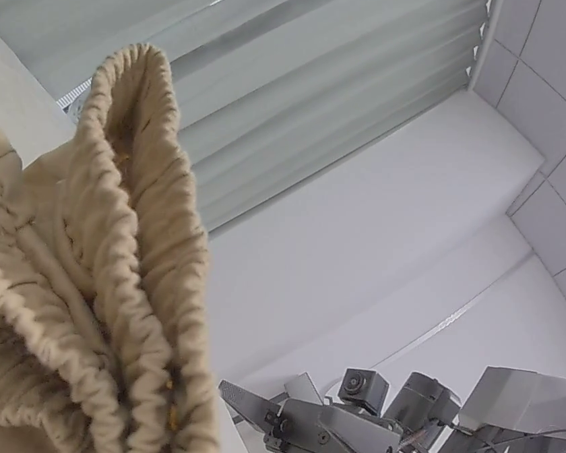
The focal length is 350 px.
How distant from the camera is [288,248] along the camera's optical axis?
2302 millimetres

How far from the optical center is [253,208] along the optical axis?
2323 millimetres

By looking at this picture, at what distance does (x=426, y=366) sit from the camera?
2599mm

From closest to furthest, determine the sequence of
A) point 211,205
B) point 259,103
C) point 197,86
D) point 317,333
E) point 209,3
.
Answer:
1. point 209,3
2. point 197,86
3. point 259,103
4. point 211,205
5. point 317,333

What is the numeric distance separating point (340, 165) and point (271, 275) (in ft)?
2.870

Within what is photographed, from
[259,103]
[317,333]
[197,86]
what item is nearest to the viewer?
[197,86]

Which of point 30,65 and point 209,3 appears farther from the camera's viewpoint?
point 209,3

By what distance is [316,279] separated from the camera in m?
2.290

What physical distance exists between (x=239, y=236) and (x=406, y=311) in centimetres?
141.5

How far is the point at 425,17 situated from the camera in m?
1.815

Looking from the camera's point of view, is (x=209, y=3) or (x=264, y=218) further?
(x=264, y=218)

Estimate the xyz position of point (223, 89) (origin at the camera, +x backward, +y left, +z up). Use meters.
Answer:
(-1.438, 0.223, 0.579)

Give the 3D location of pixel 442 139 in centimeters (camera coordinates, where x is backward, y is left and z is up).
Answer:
(-258.1, -116.9, 61.8)

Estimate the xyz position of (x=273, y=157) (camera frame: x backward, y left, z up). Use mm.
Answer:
(-2008, 42, 385)

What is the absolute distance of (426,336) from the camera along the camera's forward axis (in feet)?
8.761

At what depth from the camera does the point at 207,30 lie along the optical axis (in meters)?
1.196

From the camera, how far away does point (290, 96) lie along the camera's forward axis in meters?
1.725

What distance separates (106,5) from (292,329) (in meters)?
1.967

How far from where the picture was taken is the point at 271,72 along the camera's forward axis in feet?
4.986

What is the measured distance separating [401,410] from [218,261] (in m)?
1.948

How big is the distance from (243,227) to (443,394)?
6.703 feet

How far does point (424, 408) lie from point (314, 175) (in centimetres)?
219.6

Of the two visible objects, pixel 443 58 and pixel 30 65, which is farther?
pixel 443 58
